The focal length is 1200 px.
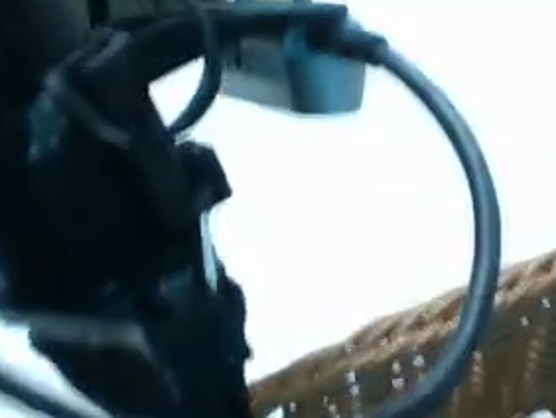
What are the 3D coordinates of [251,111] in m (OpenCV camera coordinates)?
(-0.015, -0.055, 0.696)

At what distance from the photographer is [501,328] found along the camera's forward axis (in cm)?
47.5

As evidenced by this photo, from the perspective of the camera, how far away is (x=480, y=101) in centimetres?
71.7

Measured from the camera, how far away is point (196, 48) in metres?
0.318

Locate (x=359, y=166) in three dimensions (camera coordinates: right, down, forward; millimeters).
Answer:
(45, -24, 671)

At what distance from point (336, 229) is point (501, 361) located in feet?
0.535

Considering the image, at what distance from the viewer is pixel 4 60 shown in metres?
0.285

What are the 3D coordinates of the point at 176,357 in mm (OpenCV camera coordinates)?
(-28, 40, 324)

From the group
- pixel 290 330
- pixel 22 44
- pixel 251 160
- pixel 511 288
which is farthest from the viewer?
pixel 251 160

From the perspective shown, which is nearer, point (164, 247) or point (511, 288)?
point (164, 247)

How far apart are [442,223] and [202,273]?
34.1 centimetres

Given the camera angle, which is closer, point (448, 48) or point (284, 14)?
point (284, 14)

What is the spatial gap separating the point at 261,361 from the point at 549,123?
249mm

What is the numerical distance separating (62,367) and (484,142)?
0.411 meters

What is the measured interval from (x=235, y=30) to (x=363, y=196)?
345mm

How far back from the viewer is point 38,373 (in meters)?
0.557

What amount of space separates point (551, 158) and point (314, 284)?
171 mm

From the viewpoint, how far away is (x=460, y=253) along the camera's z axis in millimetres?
627

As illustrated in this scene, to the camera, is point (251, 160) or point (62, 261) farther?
point (251, 160)

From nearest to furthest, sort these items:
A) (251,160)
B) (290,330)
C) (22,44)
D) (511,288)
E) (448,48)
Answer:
(22,44)
(511,288)
(290,330)
(251,160)
(448,48)

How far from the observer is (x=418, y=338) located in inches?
17.34

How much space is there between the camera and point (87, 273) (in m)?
0.306

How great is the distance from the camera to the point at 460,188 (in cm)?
66.3
